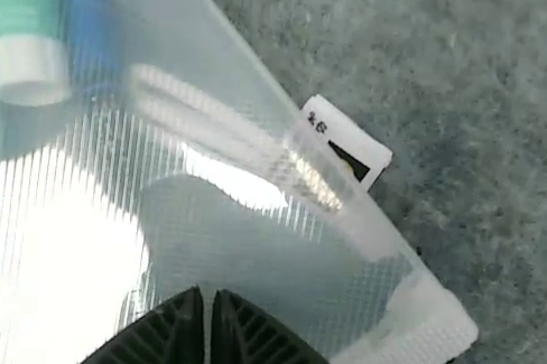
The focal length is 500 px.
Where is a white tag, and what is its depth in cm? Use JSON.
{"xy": [348, 148], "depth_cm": 16.1}
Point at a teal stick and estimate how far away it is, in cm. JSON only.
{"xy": [17, 12], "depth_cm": 13.6}
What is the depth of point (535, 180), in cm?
16.7
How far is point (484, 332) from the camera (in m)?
0.16
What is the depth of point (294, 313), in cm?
14.5
